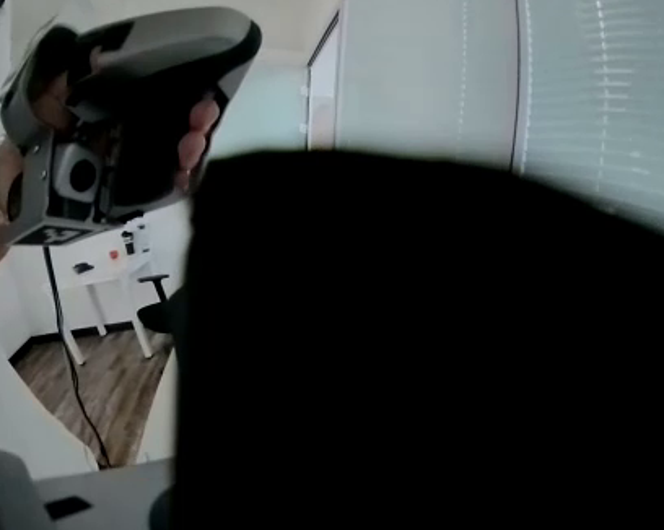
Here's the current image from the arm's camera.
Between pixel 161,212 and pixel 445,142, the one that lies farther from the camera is pixel 161,212.
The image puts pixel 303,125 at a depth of 2.14 meters.
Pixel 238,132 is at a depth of 2.03 meters.
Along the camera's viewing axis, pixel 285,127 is 2.11 meters out.
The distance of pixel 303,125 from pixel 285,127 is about 0.15 meters.
